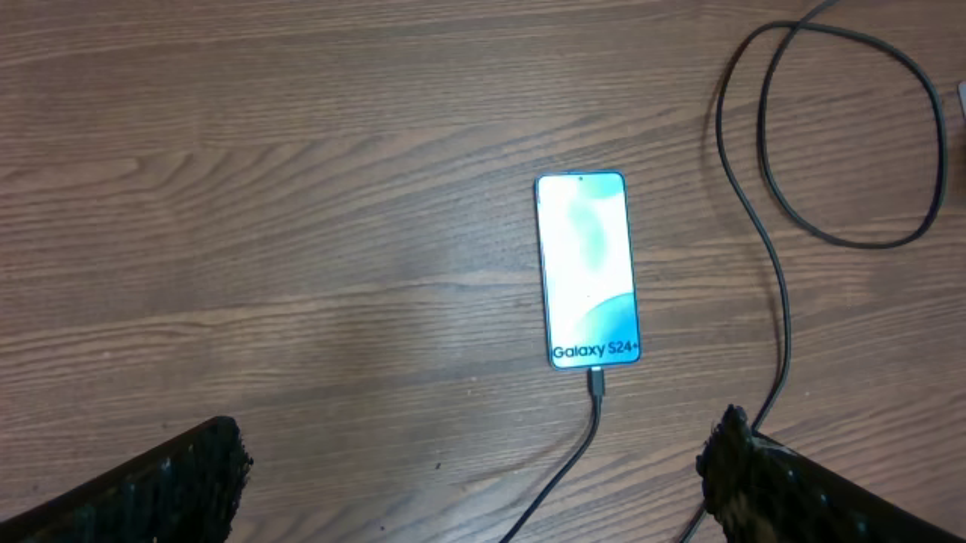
What is the separation between the fingertips and the phone at pixel (581, 198)? (in millimetres) Just the number.
330
